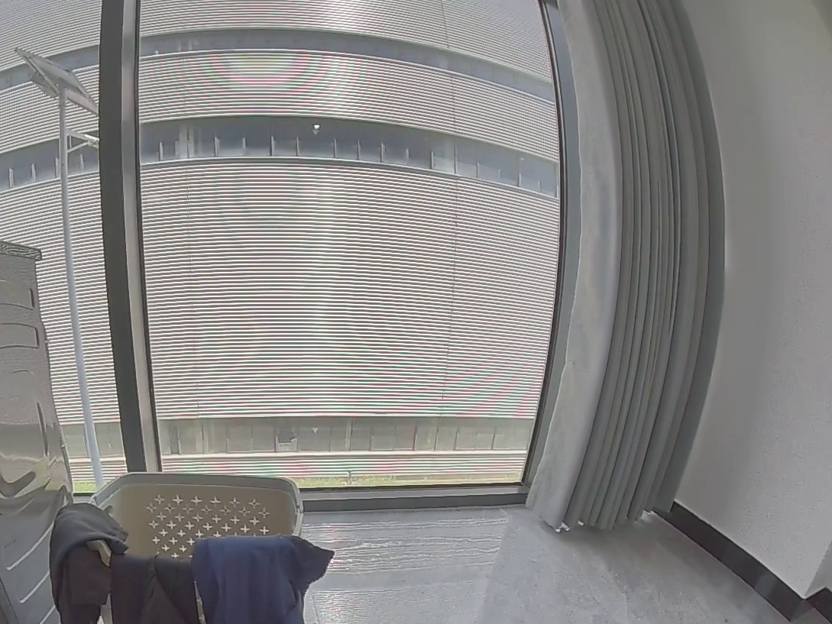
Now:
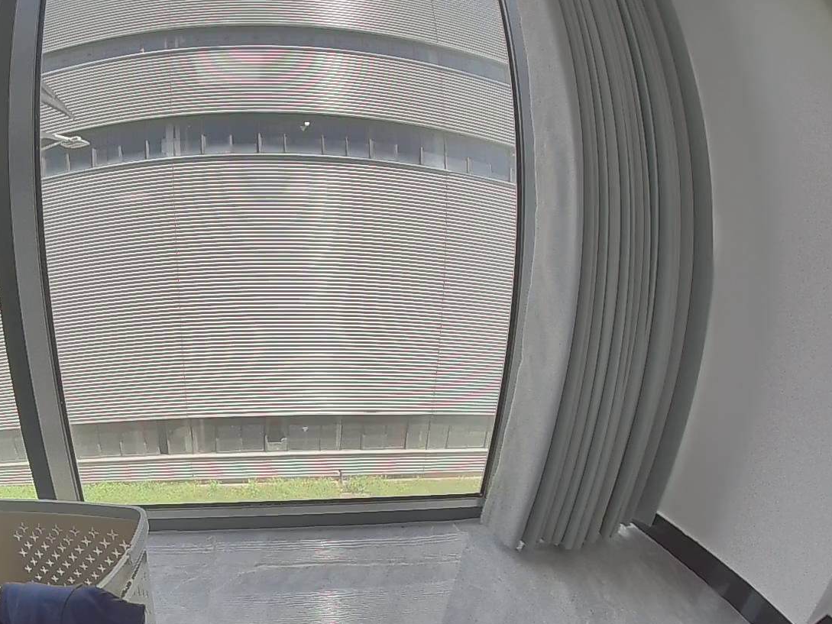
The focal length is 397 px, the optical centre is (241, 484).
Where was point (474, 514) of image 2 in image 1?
[520, 500]
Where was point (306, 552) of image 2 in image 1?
[374, 533]
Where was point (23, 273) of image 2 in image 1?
[129, 264]
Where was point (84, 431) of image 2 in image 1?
[170, 419]
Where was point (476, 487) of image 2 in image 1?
[517, 477]
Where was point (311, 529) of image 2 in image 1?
[379, 512]
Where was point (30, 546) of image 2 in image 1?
[163, 518]
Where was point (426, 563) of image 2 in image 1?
[485, 540]
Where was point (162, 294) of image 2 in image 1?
[255, 293]
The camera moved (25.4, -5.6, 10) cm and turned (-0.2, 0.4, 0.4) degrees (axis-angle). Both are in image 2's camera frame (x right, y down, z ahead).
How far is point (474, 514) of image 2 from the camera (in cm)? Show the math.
In image 1: (520, 500)
Lens distortion: too large to triangulate
Estimated depth ≈ 128.4 cm
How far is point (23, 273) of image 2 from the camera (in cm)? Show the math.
In image 1: (129, 264)
Lens distortion: too large to triangulate
Estimated depth ≈ 89.8 cm
